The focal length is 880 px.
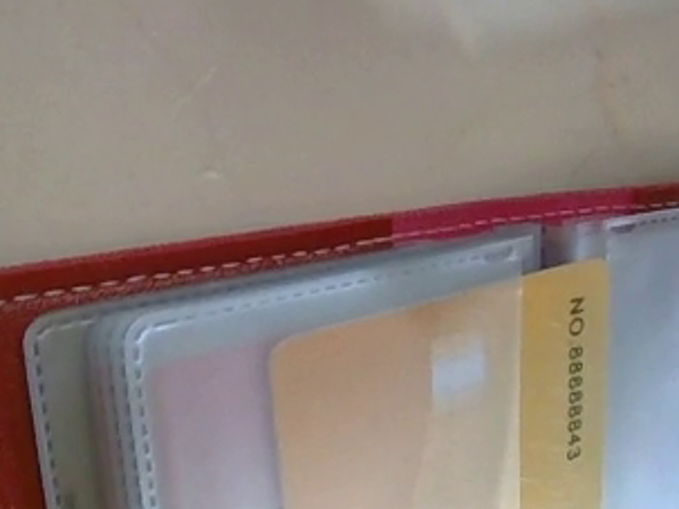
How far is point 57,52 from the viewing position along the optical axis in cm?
9.0

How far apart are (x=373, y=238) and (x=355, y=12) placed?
0.027 meters

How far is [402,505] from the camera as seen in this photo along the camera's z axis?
10.9 cm

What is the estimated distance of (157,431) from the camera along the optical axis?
90 mm

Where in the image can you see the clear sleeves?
(157,494)

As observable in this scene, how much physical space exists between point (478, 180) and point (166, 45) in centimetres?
4.6

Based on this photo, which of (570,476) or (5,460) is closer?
(5,460)

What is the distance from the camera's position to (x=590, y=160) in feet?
0.426

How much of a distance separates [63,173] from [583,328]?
7.3cm

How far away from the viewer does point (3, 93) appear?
3.47 inches

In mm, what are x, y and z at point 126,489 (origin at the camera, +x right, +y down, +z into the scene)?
(-22, 24, 90)

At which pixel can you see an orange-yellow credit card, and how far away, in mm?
(404,460), 108 mm

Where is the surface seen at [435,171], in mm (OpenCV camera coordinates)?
(12, -10, 116)

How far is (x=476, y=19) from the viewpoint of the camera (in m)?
0.115

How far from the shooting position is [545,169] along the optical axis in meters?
0.126

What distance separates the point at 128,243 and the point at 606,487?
83mm

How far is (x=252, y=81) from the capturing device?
101 millimetres

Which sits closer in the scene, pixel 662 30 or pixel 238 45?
pixel 238 45

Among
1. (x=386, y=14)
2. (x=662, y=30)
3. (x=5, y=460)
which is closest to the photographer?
(x=5, y=460)
